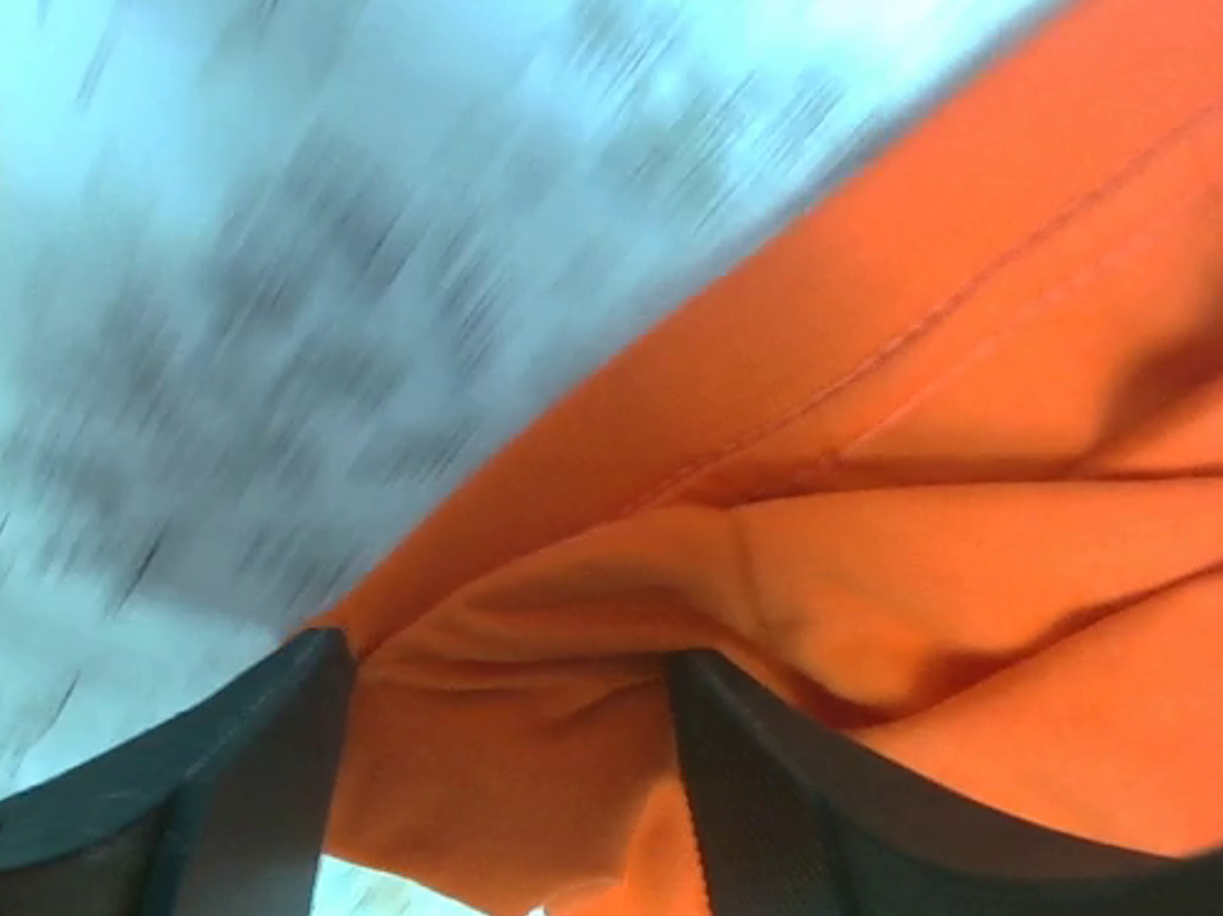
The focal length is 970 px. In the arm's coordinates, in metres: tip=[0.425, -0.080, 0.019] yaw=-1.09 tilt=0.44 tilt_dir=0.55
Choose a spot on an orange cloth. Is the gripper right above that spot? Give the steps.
Orange cloth: at (963, 464)
Spot straight below the gripper: (500, 657)
Gap right in the picture ~ 0.063 m
Gap up in the picture ~ 0.034 m
Picture right, in the arm's axes = (cos(yaw), sin(yaw)) = (cos(-1.09), sin(-1.09)) = (0.462, -0.887)
Picture up, in the arm's axes = (-sin(yaw), cos(yaw)) = (0.887, 0.462)
Move = gap right * picture right + gap up * picture up = 0.063 * (0.462, -0.887) + 0.034 * (0.887, 0.462) = (0.059, -0.040) m
Target = tip + move = (0.425, -0.080) + (0.059, -0.040) = (0.484, -0.120) m
Distance to move = sqrt(0.059**2 + (-0.040)**2) = 0.071 m
Lined up (within 0.02 m)? 0.071 >= 0.02, so no
